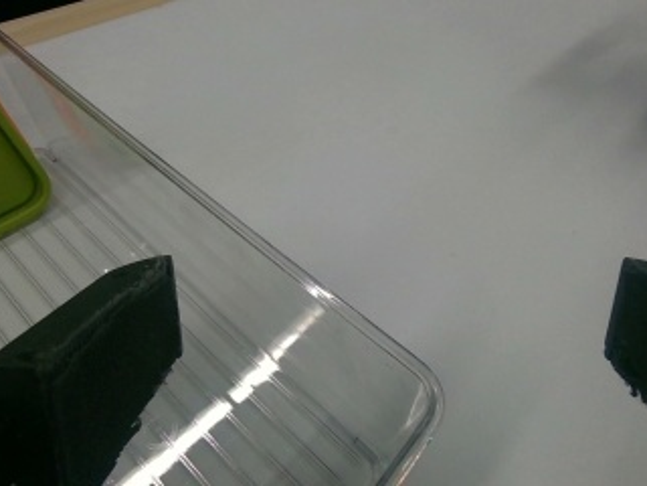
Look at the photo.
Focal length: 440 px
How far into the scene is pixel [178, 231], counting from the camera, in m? About 0.221 m from the camera.
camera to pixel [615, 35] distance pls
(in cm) Maybe 38.2 cm.
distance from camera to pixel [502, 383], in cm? 17.5 cm.
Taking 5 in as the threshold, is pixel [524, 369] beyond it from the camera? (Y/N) Y
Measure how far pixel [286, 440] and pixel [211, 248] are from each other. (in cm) Around 9.7 cm, point to point.
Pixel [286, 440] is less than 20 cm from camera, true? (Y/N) Y
